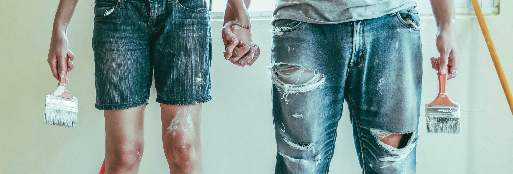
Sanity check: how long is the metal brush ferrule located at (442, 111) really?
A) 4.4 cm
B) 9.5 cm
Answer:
B
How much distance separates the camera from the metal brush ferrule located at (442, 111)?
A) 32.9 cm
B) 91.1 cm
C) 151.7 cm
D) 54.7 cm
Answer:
B
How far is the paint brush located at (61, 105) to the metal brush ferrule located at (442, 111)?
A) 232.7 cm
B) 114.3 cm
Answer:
B
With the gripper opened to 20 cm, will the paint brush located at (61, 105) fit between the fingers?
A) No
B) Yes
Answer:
B
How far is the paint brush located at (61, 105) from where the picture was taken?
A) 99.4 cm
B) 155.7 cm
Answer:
A
